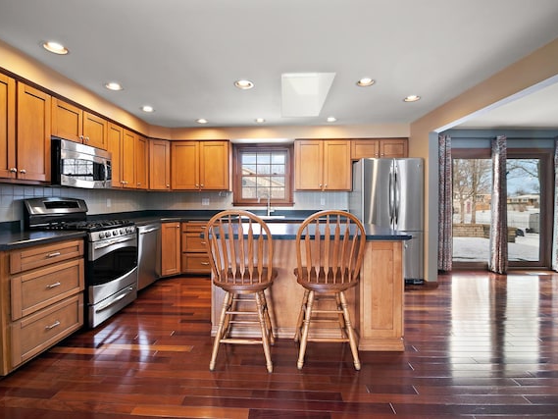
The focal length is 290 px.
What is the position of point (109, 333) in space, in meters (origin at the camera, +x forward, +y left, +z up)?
(2.48, 1.49, -1.08)

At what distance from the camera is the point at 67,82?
109 inches

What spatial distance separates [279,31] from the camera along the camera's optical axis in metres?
2.04

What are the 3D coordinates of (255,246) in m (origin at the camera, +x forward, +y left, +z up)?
(2.35, 0.19, -0.30)

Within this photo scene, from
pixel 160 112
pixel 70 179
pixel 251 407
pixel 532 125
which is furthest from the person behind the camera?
pixel 532 125

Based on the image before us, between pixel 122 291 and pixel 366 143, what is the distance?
3.93 metres

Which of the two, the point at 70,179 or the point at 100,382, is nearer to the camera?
the point at 100,382

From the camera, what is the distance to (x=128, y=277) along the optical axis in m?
3.16

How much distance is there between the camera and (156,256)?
3.99 metres

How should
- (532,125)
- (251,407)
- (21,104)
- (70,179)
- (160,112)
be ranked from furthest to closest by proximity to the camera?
(532,125) > (160,112) > (70,179) > (21,104) > (251,407)

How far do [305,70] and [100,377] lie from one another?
2.86 meters

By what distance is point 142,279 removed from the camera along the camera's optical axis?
3.58 m

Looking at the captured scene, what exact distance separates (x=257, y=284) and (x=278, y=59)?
185 cm

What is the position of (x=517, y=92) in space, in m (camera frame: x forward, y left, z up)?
(2.59, -2.10, 1.03)

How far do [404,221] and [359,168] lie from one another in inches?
38.5

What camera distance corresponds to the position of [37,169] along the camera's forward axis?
2430 millimetres

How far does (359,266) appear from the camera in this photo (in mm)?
1996

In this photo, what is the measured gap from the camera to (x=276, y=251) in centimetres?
238

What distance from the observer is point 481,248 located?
4928mm

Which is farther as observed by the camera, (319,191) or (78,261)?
(319,191)

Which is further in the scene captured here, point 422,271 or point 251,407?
point 422,271

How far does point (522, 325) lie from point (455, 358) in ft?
3.73

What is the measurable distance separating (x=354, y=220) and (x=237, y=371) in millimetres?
1281
